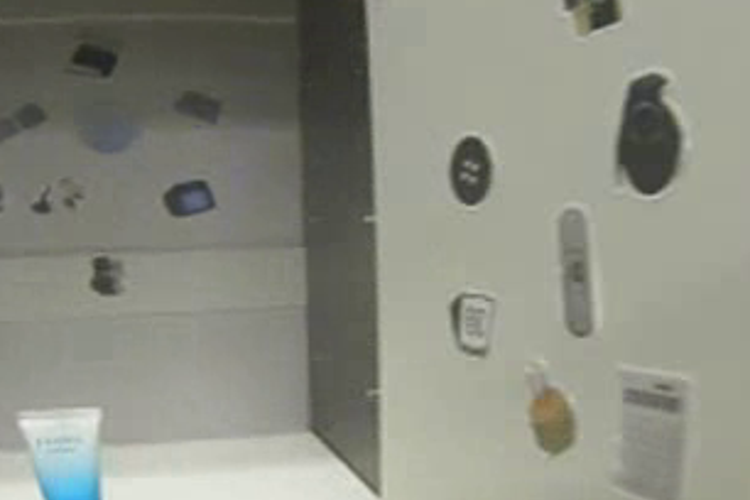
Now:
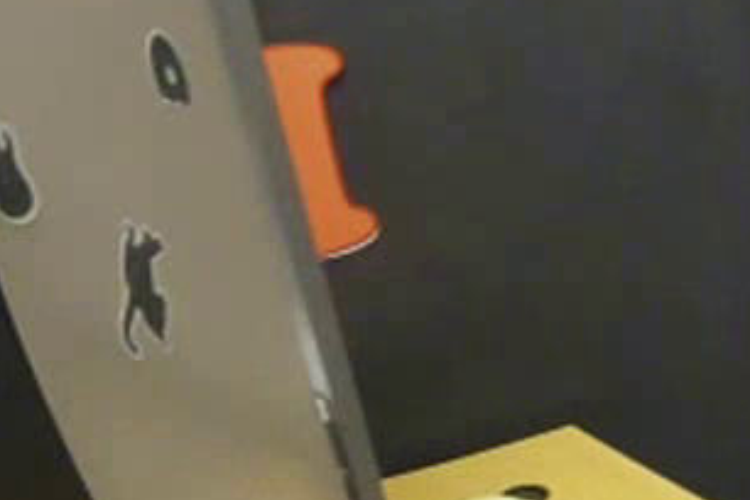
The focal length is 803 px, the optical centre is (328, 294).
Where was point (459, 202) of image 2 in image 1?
hidden
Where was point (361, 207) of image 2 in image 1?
hidden
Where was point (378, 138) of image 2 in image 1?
hidden
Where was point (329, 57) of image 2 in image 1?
hidden
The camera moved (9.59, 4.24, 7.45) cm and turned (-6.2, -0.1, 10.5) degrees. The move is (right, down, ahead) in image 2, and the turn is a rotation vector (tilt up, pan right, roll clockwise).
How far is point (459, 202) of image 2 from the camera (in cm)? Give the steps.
Same point in image 1: hidden, so can't triangulate
Depth by eye ≈ 100.2 cm
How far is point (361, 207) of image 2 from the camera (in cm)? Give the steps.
Same point in image 1: hidden, so can't triangulate
Depth by eye ≈ 96.9 cm
